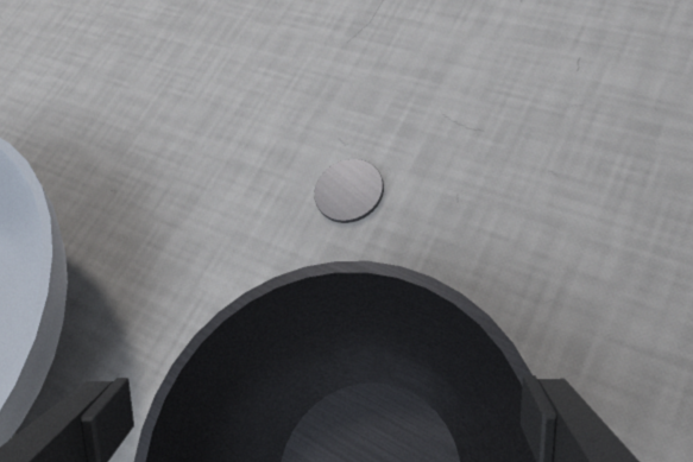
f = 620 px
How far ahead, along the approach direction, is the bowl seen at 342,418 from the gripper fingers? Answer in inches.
Looks like 2.0 in.
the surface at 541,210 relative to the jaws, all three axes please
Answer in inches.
Estimate: 2.3 in to the right, 0.8 in up and 3.2 in forward.
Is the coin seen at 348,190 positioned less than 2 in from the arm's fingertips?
no
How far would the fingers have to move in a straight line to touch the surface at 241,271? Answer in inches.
About 3.8 in from the surface at 241,271.
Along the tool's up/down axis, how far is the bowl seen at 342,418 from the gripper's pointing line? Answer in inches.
1.3 in down in the wrist view.
